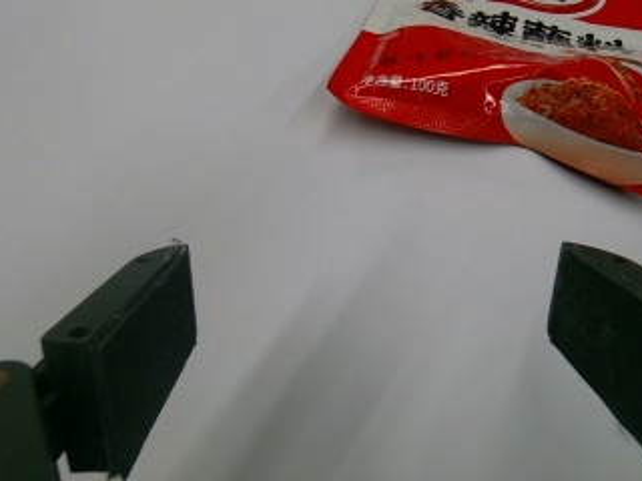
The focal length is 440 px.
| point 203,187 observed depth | 18 cm. |
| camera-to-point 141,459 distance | 13 cm. |
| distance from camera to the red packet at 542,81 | 18 cm. |
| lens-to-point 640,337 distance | 7 cm. |
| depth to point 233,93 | 21 cm. |
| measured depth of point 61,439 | 7 cm. |
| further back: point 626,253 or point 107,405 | Point 626,253. |
